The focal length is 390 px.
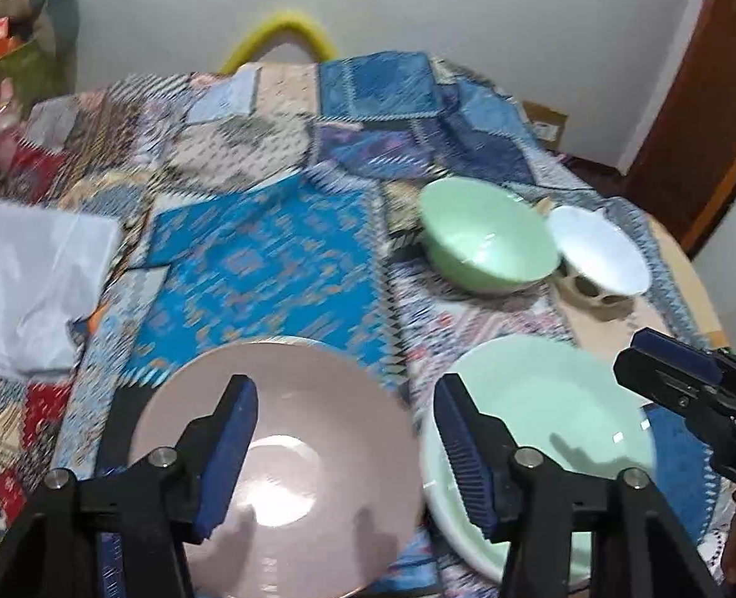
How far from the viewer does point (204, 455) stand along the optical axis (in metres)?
0.076

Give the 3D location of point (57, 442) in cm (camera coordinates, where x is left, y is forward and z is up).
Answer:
(27.7, 24.4, -13.4)

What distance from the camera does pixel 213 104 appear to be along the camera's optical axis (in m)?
0.627

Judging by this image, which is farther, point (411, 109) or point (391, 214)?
point (411, 109)

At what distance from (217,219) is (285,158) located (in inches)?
10.10

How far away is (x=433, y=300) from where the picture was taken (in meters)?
0.335

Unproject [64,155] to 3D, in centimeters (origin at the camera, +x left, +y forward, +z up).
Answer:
(66.7, 60.6, 31.2)

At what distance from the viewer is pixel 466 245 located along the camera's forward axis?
391 mm

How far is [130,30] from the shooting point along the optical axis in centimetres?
102.8

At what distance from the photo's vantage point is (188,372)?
20.2 centimetres

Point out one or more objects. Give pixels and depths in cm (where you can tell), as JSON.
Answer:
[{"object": "patchwork cloth", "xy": [258, 263], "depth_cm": 33.7}, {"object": "pale green plate", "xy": [541, 432], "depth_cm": 25.5}, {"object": "white sheet", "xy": [3, 294]}, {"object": "pink plate", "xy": [278, 482], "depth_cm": 20.7}]

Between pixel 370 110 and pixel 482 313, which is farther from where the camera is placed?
pixel 370 110

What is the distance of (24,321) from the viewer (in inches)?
15.09

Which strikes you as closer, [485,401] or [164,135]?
[485,401]

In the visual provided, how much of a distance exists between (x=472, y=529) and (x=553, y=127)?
1.710 metres

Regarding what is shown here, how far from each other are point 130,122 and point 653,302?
42.13 inches

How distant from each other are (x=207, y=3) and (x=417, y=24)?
0.860m

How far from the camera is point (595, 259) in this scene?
0.423 metres
